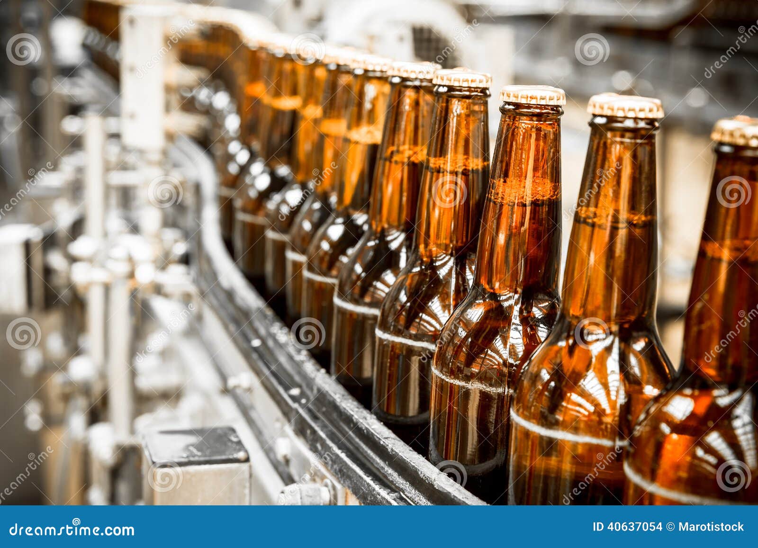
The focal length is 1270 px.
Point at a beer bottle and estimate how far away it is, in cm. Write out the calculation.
Position in the image: (502, 291)
Edge pixels: (468, 489), (544, 85)
Apparent size = sqrt((544 - 468)^2 + (489 - 85)^2) = 411 px
Real size ≈ 20.4 cm
Distance = focal length * real size / apparent size = 1270 * 20.4 / 411 = 63.0 cm
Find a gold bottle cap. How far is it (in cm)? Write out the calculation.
Position in the image: (625, 106)
Edge pixels: (587, 104), (663, 108)
Apparent size = sqrt((663 - 587)^2 + (108 - 104)^2) = 76 px
Real size ≈ 3.2 cm
Distance = focal length * real size / apparent size = 1270 * 3.2 / 76 = 53.5 cm
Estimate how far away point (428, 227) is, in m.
0.694
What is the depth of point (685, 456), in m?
0.521
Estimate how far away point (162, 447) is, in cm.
75.6
